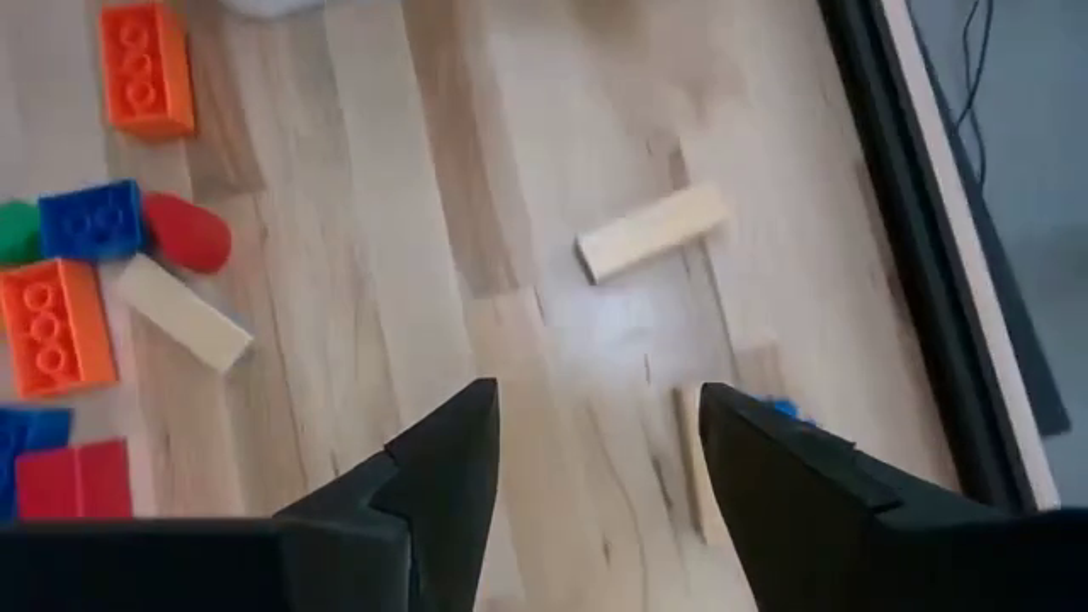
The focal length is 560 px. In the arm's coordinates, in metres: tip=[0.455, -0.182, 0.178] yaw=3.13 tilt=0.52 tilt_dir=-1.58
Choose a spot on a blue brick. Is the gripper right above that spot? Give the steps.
Blue brick: pixel (92, 223)
Going straight down, the gripper lands at: (573, 402)
Offset right in the image ~ -0.241 m
Offset up in the image ~ 0.086 m
Image right, in the arm's axes = (cos(yaw), sin(yaw)) = (cos(3.13), sin(3.13)) = (-1.000, 0.012)
Image up, in the arm's axes = (-sin(yaw), cos(yaw)) = (-0.012, -1.000)
Move = offset right * image right + offset up * image up = -0.241 * (-1.000, 0.012) + 0.086 * (-0.012, -1.000) = (0.240, -0.089) m
Goal = tip + move = (0.455, -0.182) + (0.240, -0.089) = (0.695, -0.271) m
Distance to move = sqrt(0.240**2 + (-0.089)**2) = 0.256 m
Lined up (within 0.02 m)? 0.256 >= 0.02, so no
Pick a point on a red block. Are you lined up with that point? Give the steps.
Red block: pixel (70, 478)
Going straight down, the gripper lands at: (573, 402)
Offset right in the image ~ -0.233 m
Offset up in the image ~ -0.036 m
Image right, in the arm's axes = (cos(yaw), sin(yaw)) = (cos(3.13), sin(3.13)) = (-1.000, 0.012)
Image up, in the arm's axes = (-sin(yaw), cos(yaw)) = (-0.012, -1.000)
Move = offset right * image right + offset up * image up = -0.233 * (-1.000, 0.012) + (-0.036) * (-0.012, -1.000) = (0.233, 0.033) m
Goal = tip + move = (0.455, -0.182) + (0.233, 0.033) = (0.688, -0.149) m
Distance to move = sqrt(0.233**2 + 0.033**2) = 0.235 m
Lined up (within 0.02 m)? 0.235 >= 0.02, so no
